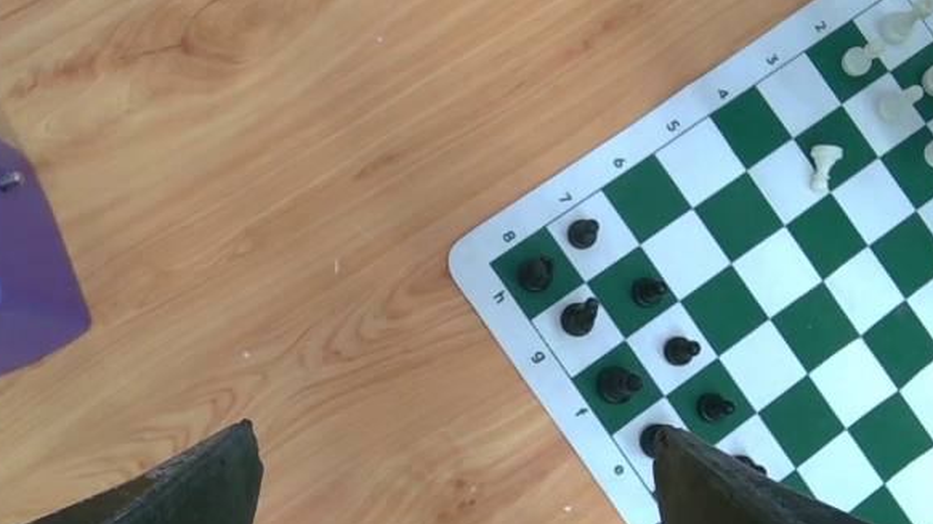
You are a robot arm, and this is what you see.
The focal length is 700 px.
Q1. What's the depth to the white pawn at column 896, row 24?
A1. Its depth is about 15.5 inches.

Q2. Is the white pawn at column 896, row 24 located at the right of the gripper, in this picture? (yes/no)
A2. Yes.

